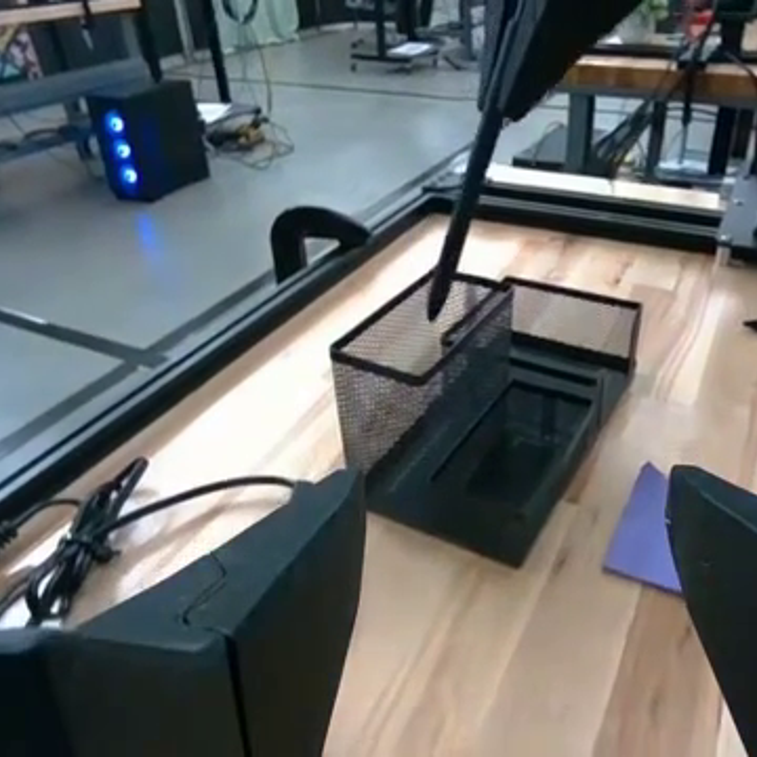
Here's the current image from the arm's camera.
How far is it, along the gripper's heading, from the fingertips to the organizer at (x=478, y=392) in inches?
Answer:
11
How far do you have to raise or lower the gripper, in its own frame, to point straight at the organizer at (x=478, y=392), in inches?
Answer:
down by 3
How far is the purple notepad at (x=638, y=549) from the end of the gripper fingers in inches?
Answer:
11
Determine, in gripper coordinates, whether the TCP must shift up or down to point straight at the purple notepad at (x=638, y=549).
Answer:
down
